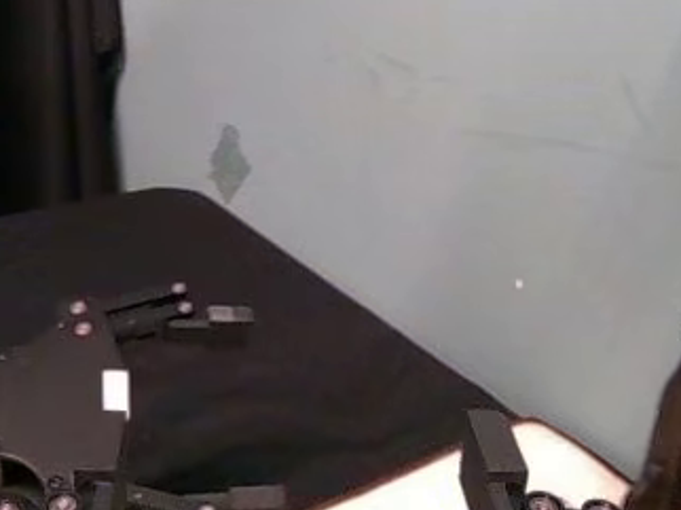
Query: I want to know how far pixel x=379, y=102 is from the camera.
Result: 56.0 cm
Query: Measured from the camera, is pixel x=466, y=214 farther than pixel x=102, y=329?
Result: Yes
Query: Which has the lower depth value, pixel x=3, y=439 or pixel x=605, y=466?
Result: Pixel x=3, y=439
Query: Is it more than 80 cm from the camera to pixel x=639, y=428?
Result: No
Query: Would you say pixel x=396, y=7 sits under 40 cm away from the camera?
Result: No
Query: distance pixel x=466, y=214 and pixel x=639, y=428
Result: 15.1 cm
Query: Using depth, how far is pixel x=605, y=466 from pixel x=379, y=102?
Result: 25.9 cm
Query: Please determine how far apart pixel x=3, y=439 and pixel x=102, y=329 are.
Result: 5.2 cm
